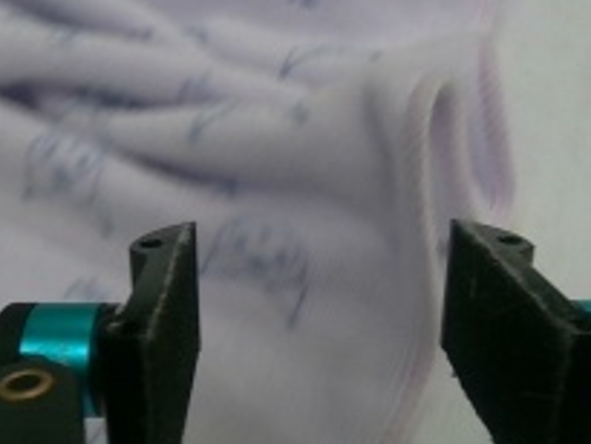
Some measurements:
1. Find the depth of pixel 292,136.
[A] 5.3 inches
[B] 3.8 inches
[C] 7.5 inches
[A]
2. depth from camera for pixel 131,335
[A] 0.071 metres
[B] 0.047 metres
[A]
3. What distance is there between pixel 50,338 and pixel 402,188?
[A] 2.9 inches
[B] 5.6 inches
[A]
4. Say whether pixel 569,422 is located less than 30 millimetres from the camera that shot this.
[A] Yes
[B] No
[B]
